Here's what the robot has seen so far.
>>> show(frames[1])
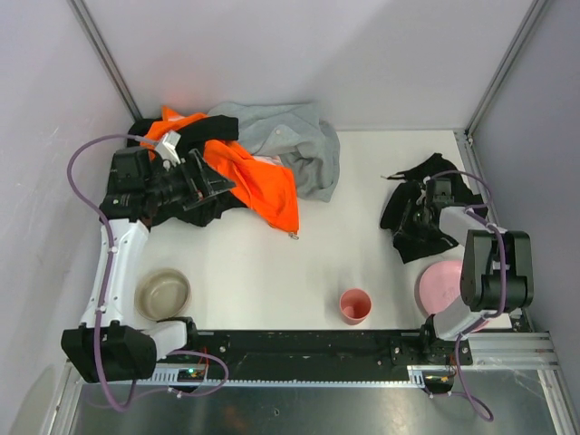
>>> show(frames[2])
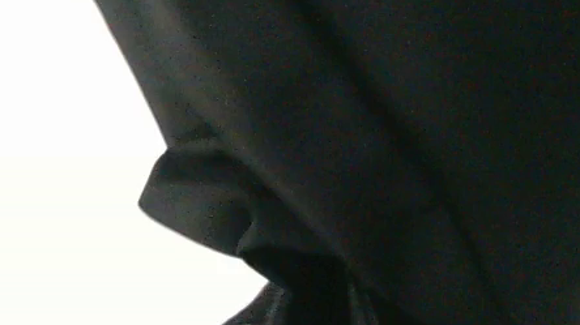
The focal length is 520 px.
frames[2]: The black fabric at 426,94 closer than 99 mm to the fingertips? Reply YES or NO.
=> YES
